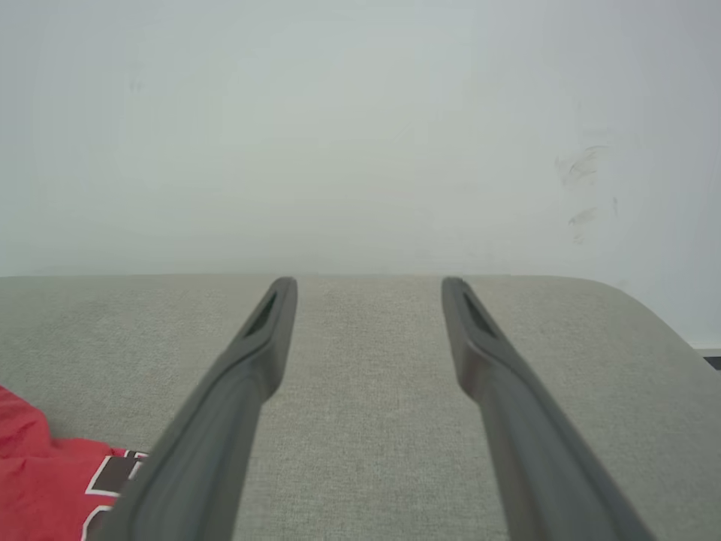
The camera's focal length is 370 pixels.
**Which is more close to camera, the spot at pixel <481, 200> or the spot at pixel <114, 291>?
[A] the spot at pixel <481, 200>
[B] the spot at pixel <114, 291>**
[B]

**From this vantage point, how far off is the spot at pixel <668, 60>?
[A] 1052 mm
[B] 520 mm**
[B]

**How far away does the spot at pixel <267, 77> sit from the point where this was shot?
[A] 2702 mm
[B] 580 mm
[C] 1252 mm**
[B]

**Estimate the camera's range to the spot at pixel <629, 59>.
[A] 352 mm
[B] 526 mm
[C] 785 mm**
[B]

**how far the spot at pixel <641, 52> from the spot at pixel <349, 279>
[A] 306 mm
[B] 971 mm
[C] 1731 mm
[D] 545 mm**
[D]

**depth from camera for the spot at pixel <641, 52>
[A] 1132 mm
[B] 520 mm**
[B]

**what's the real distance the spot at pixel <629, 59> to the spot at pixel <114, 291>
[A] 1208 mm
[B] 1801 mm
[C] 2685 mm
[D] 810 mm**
[D]

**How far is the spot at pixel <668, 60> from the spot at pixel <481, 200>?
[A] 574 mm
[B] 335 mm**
[B]

